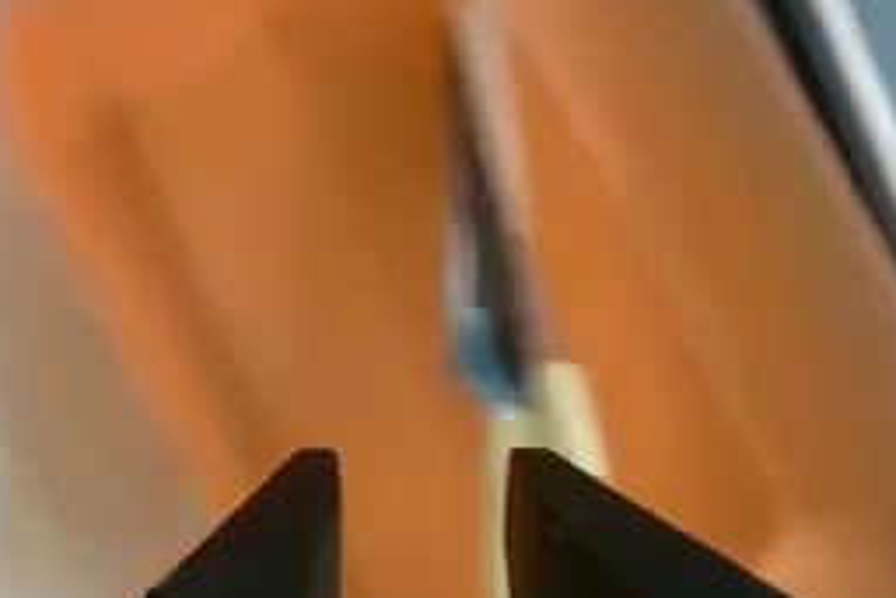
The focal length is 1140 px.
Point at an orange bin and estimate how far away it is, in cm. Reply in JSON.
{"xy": [218, 71], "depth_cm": 25.7}
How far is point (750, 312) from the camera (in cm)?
25.2
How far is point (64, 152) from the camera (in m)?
0.249
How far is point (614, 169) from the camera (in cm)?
26.4
